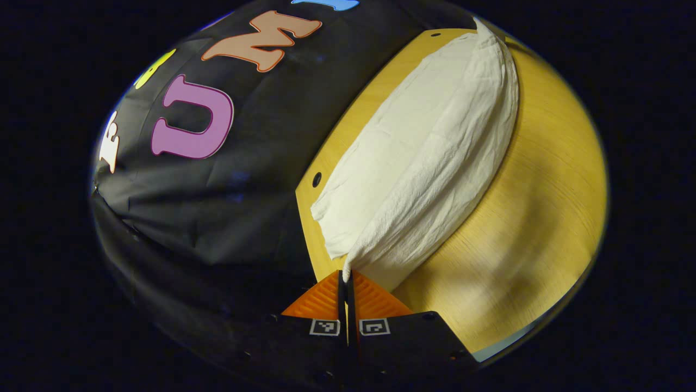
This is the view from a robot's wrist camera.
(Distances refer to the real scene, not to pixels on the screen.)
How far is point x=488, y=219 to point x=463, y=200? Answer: The distance separating point x=488, y=219 and point x=463, y=200 is roughly 4.7 centimetres.
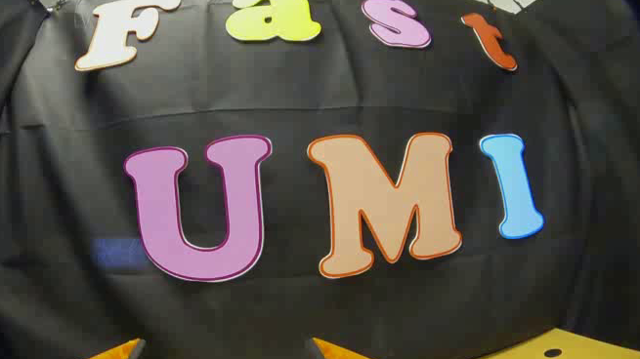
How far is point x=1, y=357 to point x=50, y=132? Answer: The distance separating point x=1, y=357 and point x=50, y=132 is roughly 67.8 centimetres.
